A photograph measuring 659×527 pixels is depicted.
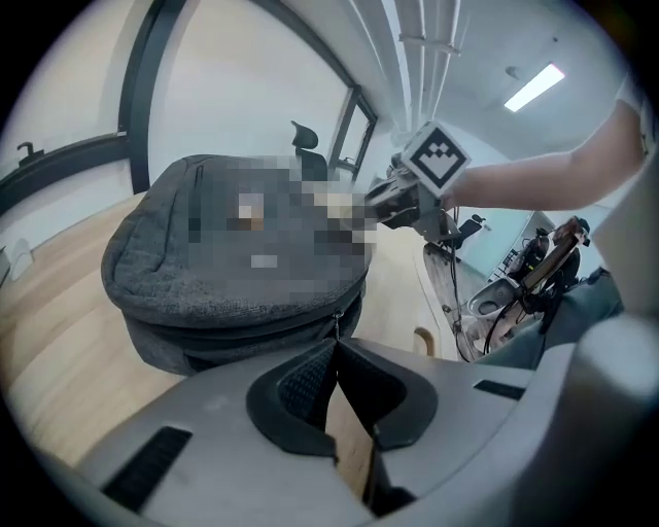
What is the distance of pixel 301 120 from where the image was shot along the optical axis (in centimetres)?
90.2

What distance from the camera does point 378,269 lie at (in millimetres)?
262

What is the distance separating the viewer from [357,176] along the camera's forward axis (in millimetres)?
2218

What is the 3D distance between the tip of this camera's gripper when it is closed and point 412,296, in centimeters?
17.2

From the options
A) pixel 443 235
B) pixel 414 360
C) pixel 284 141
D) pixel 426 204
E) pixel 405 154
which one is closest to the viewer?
pixel 414 360

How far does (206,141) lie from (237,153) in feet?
0.640

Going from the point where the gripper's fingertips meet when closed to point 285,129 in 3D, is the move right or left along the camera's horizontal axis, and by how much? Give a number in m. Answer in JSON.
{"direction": "left", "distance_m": 0.315}

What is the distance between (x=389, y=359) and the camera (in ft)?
0.232

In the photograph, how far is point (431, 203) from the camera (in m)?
0.169

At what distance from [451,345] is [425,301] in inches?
3.21

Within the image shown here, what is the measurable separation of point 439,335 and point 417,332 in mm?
37

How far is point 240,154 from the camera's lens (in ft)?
2.307

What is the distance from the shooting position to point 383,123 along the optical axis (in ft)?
5.583

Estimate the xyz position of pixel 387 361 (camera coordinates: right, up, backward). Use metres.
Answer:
(0.029, -0.051, -0.069)

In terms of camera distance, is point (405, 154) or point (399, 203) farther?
point (399, 203)

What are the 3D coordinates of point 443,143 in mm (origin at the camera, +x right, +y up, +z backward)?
(126, 136, -127)

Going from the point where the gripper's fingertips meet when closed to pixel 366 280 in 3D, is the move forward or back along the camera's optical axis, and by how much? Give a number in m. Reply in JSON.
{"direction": "forward", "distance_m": 0.118}

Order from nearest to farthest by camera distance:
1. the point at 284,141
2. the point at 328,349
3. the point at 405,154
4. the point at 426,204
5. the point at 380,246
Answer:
the point at 328,349, the point at 405,154, the point at 426,204, the point at 380,246, the point at 284,141

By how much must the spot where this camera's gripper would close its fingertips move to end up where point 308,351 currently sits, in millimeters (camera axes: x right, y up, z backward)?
(-22, 1, 26)

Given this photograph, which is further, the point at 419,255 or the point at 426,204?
the point at 419,255

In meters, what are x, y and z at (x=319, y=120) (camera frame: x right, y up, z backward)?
(-0.100, 1.210, -1.044)

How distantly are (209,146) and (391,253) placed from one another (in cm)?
93.3

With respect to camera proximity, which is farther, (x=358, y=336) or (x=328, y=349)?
(x=358, y=336)

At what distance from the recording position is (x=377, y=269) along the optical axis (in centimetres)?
26.1

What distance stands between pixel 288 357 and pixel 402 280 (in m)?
0.237

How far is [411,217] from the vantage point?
0.216 metres

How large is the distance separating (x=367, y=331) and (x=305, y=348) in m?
0.092
